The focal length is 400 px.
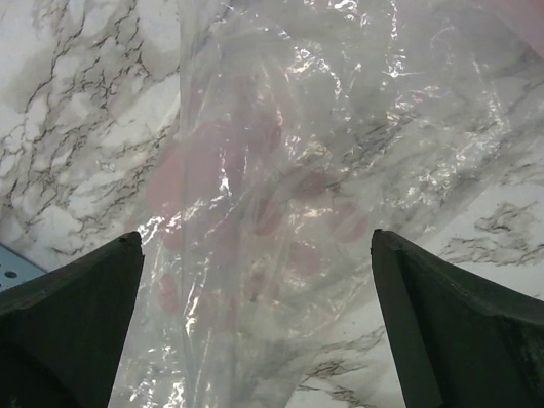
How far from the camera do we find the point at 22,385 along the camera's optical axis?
0.08 m

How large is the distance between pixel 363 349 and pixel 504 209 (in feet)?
0.45

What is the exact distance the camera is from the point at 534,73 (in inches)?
8.39

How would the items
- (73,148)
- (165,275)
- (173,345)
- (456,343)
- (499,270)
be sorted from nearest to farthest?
(456,343) < (499,270) < (73,148) < (165,275) < (173,345)

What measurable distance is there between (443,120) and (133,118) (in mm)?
196

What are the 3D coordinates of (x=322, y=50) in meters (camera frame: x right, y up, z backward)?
(0.029, 0.089, -0.230)

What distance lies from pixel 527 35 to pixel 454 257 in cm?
13.6

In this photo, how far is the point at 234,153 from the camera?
0.860 feet

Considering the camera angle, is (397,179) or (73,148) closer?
(397,179)

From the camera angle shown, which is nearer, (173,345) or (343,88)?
(343,88)

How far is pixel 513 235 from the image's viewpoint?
246mm

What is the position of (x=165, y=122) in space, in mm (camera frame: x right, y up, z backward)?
(-70, 54, -264)

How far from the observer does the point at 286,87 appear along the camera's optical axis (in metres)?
0.24

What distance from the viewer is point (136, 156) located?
277 mm

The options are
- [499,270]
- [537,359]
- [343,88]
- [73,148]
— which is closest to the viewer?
[537,359]

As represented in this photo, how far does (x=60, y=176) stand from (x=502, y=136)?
0.30 meters

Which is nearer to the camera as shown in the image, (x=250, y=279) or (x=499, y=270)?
(x=499, y=270)

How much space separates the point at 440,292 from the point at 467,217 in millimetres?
178

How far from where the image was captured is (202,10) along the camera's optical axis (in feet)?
0.77

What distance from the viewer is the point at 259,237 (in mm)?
280

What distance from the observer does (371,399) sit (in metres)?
0.31

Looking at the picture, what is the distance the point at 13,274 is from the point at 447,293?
32.5cm

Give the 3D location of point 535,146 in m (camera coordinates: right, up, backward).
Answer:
(0.151, 0.033, -0.226)
